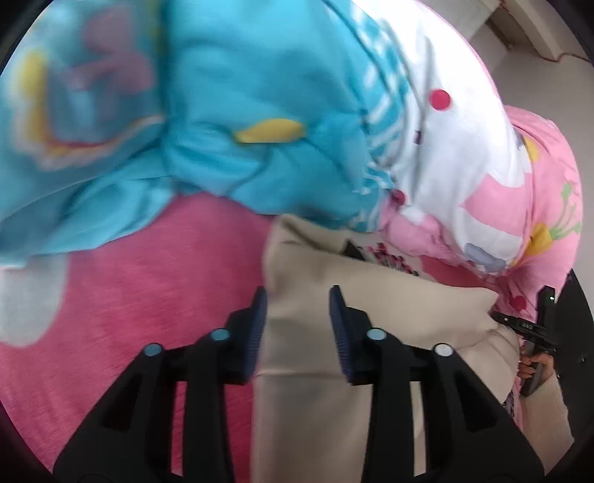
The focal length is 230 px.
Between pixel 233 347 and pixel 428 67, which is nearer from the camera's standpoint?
pixel 233 347

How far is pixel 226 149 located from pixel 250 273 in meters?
0.10

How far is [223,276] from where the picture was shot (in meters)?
0.16

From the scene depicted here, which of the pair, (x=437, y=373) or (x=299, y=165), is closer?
(x=437, y=373)

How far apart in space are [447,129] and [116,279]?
305 mm

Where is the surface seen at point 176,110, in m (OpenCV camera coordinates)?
(-0.088, -0.096, 0.130)

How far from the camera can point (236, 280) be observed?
16.5 cm

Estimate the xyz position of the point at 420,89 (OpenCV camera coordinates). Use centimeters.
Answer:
(11.2, -13.8, 15.1)

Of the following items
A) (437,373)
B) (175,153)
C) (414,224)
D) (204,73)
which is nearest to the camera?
(437,373)

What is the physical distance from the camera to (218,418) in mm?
44

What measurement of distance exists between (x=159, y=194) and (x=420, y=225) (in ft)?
1.04

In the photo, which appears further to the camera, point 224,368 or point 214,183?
point 214,183

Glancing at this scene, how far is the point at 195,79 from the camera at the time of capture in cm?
11.1

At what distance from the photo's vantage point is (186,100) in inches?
4.90

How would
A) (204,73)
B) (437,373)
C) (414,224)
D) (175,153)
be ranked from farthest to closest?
(414,224), (175,153), (204,73), (437,373)

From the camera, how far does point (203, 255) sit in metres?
0.16

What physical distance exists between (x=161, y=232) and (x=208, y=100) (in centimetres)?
10.4

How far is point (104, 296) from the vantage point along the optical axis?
108 millimetres

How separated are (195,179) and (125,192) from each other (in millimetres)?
62

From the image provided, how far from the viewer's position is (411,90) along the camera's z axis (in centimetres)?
15.6

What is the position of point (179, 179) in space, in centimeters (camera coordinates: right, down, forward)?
(-10.1, -5.4, 17.3)

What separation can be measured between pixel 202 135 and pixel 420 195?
0.781 ft

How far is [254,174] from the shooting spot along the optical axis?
0.592 feet
